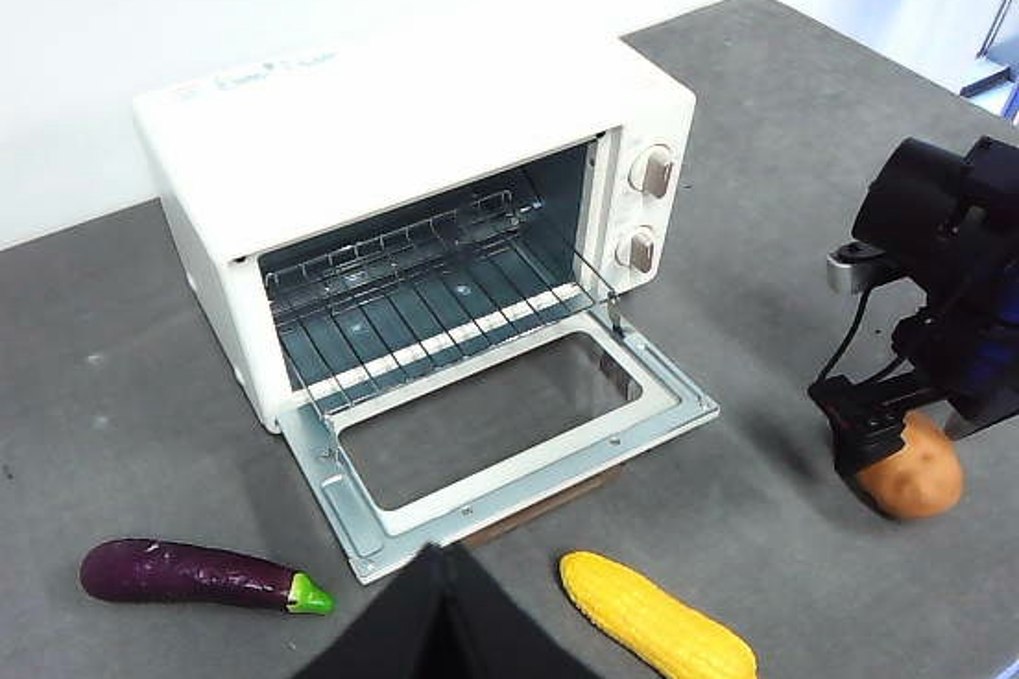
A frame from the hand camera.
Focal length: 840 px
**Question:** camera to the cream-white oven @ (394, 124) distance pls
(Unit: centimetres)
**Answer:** 57.6 cm

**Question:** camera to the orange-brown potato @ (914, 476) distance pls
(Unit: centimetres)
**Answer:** 56.7 cm

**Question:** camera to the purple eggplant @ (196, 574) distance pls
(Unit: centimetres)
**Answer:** 55.3 cm

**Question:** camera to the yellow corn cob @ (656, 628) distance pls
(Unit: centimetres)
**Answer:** 51.6 cm

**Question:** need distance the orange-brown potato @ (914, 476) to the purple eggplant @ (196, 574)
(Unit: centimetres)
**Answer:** 48.3 cm

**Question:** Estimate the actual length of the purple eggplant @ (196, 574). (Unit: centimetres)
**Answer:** 15.7 cm

